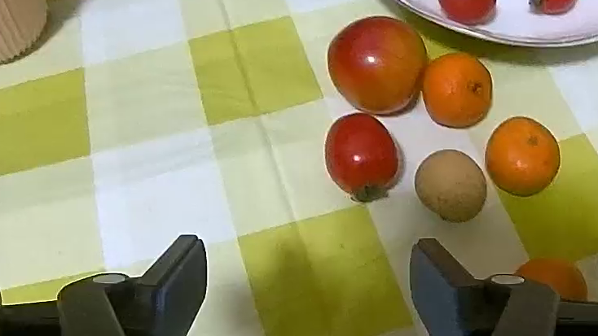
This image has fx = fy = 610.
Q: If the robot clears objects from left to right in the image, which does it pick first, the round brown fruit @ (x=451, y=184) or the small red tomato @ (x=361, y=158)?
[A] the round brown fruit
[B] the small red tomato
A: [B] the small red tomato
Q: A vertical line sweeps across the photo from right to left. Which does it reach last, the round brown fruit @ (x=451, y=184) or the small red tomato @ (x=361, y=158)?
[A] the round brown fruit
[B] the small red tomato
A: [B] the small red tomato
